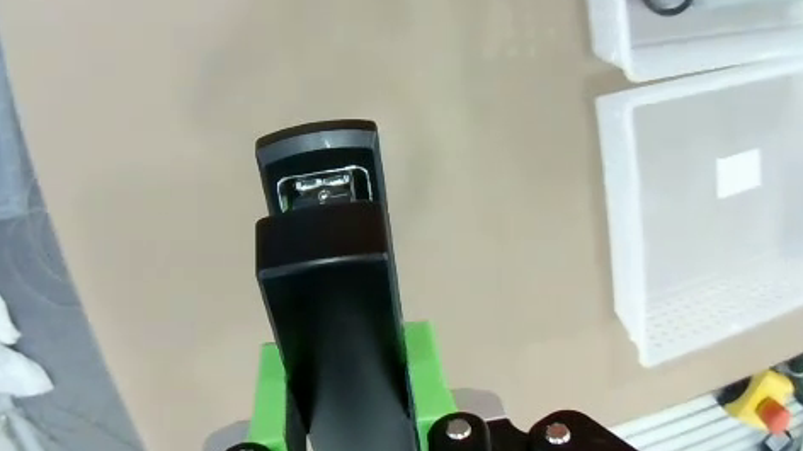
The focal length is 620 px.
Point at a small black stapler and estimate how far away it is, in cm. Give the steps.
Pixel: (325, 322)
Edges: (271, 324), (400, 306)
Apparent span = √((400 − 271)² + (324 − 306)²) = 130 px
Real span ≈ 2.6 cm
Depth = focal length × real span / apparent span = 620 × 2.6 / 130 = 12.4 cm
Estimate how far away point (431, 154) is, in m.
0.45
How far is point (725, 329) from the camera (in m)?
0.43
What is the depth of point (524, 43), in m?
0.43
